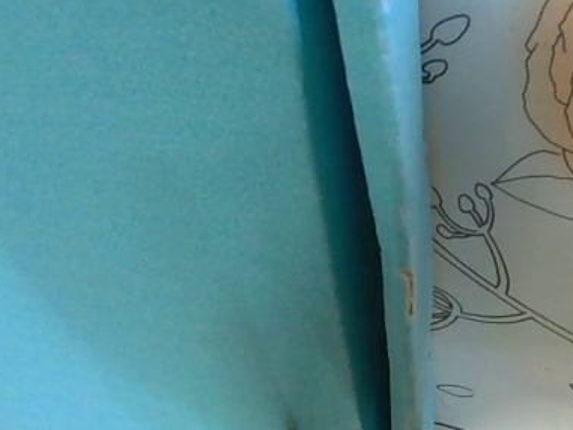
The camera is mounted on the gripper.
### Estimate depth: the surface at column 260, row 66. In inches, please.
Roughly 2.9 inches.

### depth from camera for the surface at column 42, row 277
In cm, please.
Roughly 12.3 centimetres.

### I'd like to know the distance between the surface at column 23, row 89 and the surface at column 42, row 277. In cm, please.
Roughly 4.2 centimetres.

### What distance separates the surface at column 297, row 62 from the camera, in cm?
Roughly 7.1 centimetres.

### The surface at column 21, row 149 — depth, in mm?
Roughly 105 millimetres.

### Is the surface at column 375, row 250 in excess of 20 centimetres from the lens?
No.

